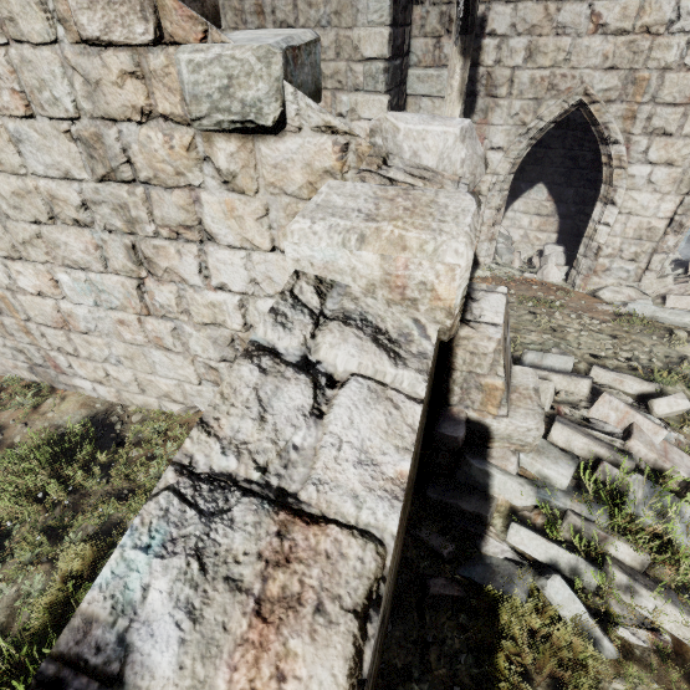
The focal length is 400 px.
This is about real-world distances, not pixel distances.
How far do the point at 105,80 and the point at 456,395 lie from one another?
376 cm

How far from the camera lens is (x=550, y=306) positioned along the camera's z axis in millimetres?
6847

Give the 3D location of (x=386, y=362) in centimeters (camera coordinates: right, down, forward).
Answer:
(15, 6, 144)

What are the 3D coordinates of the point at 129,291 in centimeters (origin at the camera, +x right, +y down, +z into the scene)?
(-222, -56, 402)

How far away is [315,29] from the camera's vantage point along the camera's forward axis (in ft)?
19.7

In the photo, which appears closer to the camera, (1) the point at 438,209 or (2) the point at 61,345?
(1) the point at 438,209

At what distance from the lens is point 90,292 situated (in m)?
4.20

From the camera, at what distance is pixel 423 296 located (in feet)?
5.21

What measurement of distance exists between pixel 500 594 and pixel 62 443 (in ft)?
16.1

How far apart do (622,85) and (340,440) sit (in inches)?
291

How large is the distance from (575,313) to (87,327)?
23.5 feet

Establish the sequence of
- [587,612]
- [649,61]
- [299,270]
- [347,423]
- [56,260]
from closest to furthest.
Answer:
[347,423] < [299,270] < [587,612] < [56,260] < [649,61]

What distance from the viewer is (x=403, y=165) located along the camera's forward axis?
2.42 metres

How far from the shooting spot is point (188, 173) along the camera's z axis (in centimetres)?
297

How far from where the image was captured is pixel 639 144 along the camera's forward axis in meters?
6.12

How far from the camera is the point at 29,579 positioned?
3.85m

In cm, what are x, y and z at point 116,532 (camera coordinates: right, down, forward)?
(-228, 185, 400)

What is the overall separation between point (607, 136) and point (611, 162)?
44 cm

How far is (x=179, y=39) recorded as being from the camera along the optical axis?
7.84ft

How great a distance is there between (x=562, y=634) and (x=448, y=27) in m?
7.87

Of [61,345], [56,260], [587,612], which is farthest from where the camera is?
[61,345]

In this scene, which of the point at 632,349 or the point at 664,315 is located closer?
the point at 632,349

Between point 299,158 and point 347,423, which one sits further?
point 299,158
